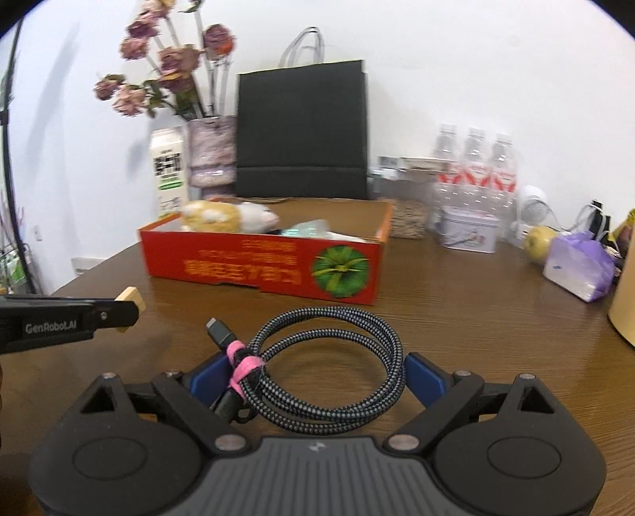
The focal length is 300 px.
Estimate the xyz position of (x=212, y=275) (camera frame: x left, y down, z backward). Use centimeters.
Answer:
(13.0, -1.3, -34.5)

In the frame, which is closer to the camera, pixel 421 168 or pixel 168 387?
pixel 168 387

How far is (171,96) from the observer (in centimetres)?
49.7

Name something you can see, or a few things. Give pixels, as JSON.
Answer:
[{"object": "coiled braided cable", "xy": [326, 369]}]

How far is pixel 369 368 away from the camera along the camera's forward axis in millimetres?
225

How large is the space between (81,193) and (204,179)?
2.370 ft

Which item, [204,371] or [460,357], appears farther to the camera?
[460,357]

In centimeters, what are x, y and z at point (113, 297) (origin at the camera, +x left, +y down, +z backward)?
(28.0, 1.5, -33.2)

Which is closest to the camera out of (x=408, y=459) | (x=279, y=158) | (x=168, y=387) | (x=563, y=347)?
(x=408, y=459)

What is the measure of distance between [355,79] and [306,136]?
0.447 ft

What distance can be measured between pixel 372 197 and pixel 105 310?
17.85 inches

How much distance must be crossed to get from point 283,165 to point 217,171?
0.141 m

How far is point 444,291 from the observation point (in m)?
0.338

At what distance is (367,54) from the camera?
0.467 meters

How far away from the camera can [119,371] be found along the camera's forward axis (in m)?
0.209

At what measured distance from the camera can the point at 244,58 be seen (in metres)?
0.518

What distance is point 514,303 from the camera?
30.7cm

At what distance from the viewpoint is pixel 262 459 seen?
5.0 centimetres
